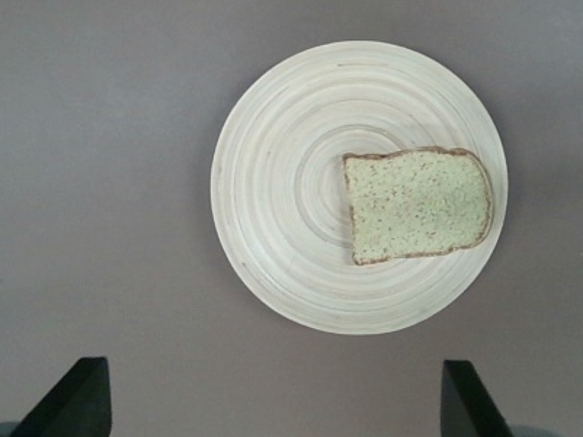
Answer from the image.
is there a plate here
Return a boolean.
true
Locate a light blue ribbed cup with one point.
There isn't a light blue ribbed cup in this view.
